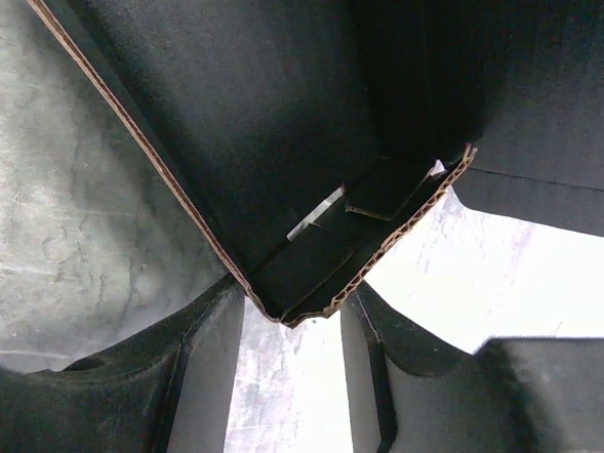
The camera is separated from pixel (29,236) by 105 millimetres.
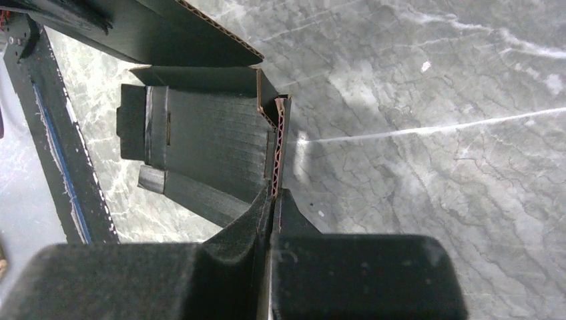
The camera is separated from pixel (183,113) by 233 millimetres.
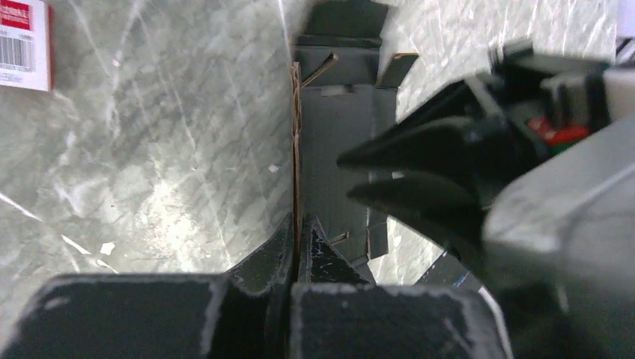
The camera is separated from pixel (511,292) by 91 millimetres.
